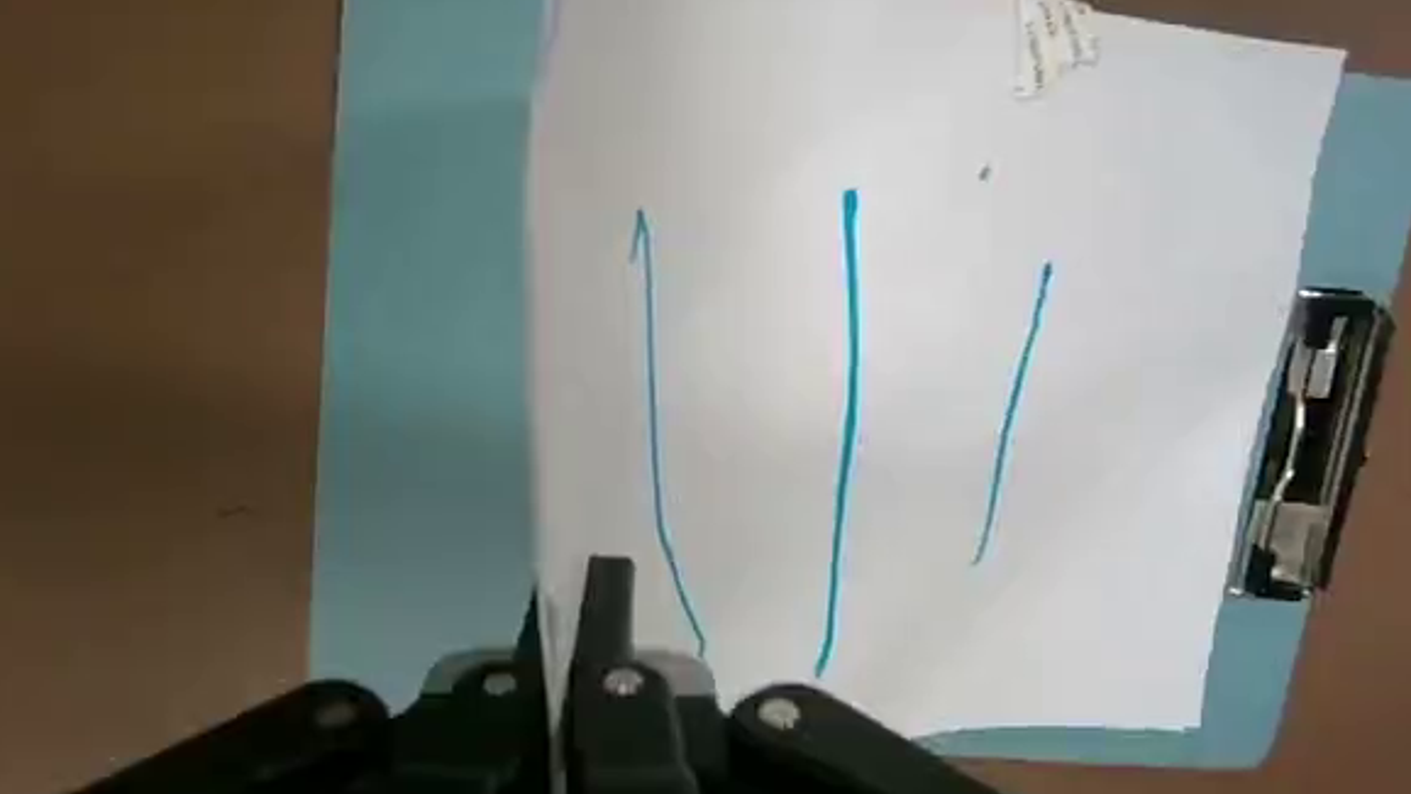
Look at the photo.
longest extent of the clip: 9.9 cm
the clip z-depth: 28.7 cm
